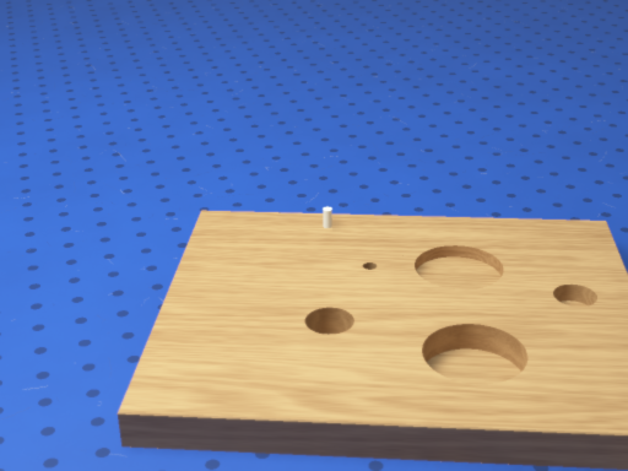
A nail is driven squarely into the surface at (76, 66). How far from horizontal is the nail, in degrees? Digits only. 90
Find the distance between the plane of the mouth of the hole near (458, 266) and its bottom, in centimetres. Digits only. 0.6
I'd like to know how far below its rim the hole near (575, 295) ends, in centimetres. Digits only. 0.8
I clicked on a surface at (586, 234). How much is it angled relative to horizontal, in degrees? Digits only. 0
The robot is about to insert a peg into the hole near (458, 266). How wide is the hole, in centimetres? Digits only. 3.8
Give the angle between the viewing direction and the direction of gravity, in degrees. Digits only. 62
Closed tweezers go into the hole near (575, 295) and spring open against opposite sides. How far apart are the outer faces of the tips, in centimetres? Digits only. 1.8
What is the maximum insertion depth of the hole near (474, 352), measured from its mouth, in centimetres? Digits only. 1.2
